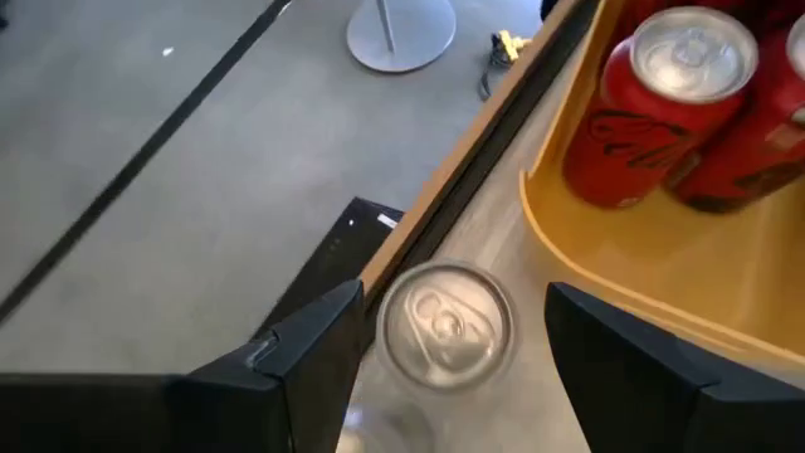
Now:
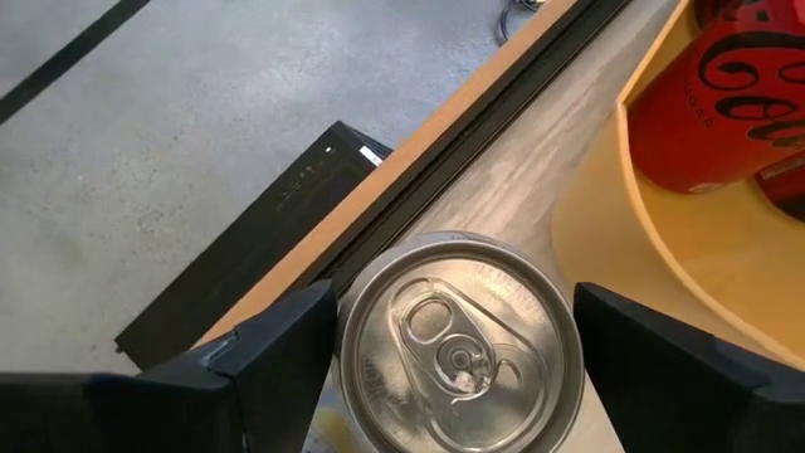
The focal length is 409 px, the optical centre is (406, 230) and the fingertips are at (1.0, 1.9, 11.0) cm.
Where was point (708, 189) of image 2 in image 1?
[631, 202]
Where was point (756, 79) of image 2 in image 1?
[614, 133]
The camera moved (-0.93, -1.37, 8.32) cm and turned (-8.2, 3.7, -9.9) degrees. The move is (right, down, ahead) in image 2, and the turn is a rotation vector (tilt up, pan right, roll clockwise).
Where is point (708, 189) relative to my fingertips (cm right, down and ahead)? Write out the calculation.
Match in image 1: (631, 202)
Lens distortion: small
Without the rotation = (631, 202) rotated by (8.2, -3.7, 9.9) degrees = (607, 181)
Disparity in x = 607 - 708 = -101 px
Pixels from centre = 607 - 406 = 201 px
Depth = (focal length * move right - pixels from centre * move ahead) / disparity = (409 * (-0.93) - 201 * 8.32) / (-101) = (-380.37 - 1672.32) / (-101) = -2052.69 / (-101) = 20.3 cm
Right of the camera ~ 15.3 cm
Down from the camera ~ -2.1 cm
Offset = (right, down, depth) - fingertips = (15.3, -2.1, 20.3) - (1.0, 1.9, 11.0) = (14.3, -4.0, 9.3) cm
Would the fingertips close on that exact spot? no
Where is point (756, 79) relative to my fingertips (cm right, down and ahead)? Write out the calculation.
Match in image 1: (614, 133)
Lens distortion: small
Without the rotation = (614, 133) rotated by (8.2, -3.7, 9.9) degrees = (608, 109)
Disparity in x = 608 - 756 = -148 px
Pixels from centre = 608 - 406 = 202 px
Depth = (focal length * move right - pixels from centre * move ahead) / disparity = (409 * (-0.93) - 202 * 8.32) / (-148) = (-380.37 - 1680.64) / (-148) = -2061.01 / (-148) = 13.9 cm
Right of the camera ~ 12.1 cm
Down from the camera ~ -5.2 cm
Offset = (right, down, depth) - fingertips = (12.1, -5.2, 13.9) - (1.0, 1.9, 11.0) = (11.1, -7.1, 2.9) cm
Would the fingertips close on that exact spot? no
